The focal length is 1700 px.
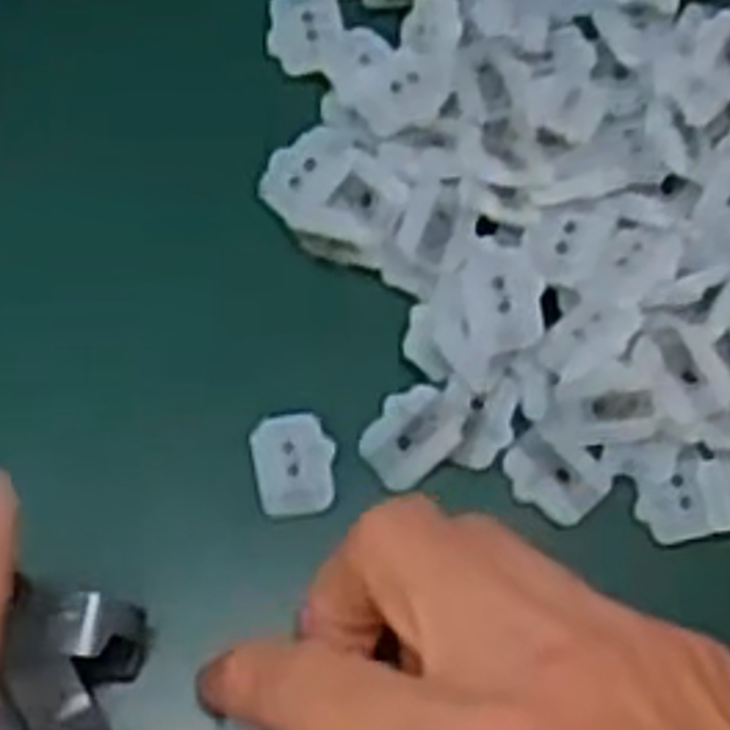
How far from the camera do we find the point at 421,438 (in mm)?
372

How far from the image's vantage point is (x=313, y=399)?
0.40 m

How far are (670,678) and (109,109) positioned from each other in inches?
7.45

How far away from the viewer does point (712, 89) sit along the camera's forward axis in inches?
15.37

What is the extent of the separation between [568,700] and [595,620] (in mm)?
22

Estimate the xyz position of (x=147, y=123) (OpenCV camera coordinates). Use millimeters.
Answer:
(-51, -56, 402)

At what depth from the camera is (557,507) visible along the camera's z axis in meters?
0.37

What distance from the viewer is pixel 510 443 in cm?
37.4

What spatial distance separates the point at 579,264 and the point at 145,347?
0.10 m

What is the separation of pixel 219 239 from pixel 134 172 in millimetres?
25

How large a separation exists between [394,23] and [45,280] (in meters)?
0.10

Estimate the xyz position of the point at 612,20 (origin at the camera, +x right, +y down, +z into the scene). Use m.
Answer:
(0.056, -0.078, 0.406)

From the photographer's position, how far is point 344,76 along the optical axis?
393mm

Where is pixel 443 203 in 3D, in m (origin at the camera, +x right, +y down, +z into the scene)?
(0.017, -0.035, 0.382)

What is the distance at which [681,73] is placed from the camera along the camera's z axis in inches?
15.40

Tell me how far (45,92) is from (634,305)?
14.4 centimetres

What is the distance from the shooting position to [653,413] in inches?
14.27

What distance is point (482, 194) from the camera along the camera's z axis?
37.9 centimetres
